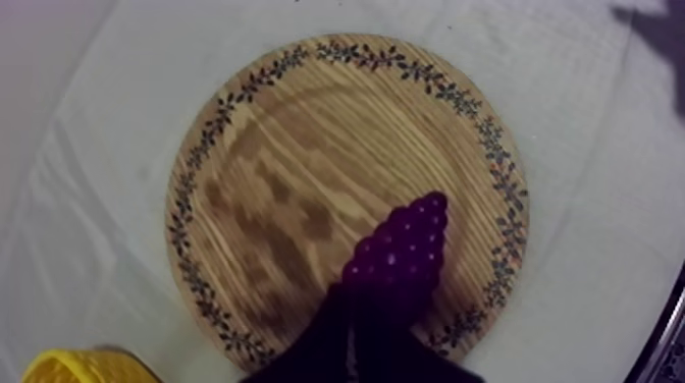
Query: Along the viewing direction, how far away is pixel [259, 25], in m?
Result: Depth: 0.38 metres.
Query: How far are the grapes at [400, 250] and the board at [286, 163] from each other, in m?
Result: Just about 0.13 metres.
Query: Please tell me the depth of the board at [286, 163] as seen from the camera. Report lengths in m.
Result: The depth is 0.36 metres.
